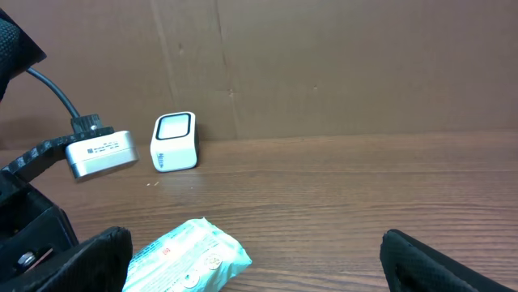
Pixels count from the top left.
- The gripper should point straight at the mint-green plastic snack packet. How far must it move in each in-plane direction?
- 1.9 inches to the left, 3.3 inches down
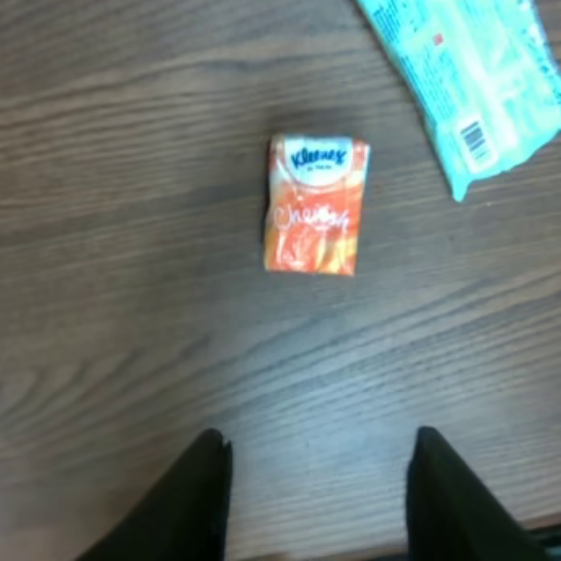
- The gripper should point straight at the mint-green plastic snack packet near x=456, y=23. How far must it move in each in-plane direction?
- 2.8 inches to the right, 2.6 inches up
